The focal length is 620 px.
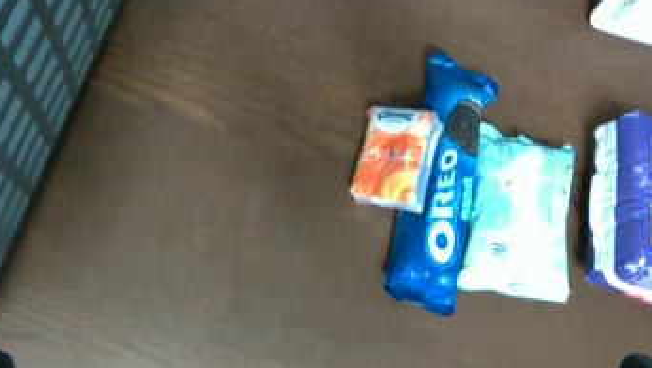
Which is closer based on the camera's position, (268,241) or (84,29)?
(84,29)

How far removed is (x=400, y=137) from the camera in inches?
17.62

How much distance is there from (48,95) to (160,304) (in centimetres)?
16.5

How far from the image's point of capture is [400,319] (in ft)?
1.501

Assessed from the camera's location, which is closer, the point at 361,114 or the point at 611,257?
the point at 611,257

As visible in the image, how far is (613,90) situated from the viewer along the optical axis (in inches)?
20.87

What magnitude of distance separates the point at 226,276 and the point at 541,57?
0.320 metres

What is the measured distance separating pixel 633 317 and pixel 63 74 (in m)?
0.448

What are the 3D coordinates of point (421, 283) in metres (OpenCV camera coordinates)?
(0.067, 0.070, 0.438)

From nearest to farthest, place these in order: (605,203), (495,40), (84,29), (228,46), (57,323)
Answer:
(84,29) → (57,323) → (605,203) → (228,46) → (495,40)

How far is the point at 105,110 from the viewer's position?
46.3 cm

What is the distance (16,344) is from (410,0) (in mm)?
403

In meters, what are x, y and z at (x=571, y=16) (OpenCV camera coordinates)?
(0.215, -0.148, 0.542)

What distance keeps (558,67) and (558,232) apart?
15.8 centimetres

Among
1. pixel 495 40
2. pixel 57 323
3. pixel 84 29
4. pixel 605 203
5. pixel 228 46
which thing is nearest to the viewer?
pixel 84 29

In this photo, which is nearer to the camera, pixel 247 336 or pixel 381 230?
pixel 247 336

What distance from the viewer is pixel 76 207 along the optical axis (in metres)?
0.443

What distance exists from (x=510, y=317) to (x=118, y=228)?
29.9cm

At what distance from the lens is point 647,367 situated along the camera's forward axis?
0.089 meters

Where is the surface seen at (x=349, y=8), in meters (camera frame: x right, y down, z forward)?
(0.019, -0.147, 0.513)

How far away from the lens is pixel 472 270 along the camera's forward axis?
0.449 meters

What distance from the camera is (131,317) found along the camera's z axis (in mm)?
431

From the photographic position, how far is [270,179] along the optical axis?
0.469m
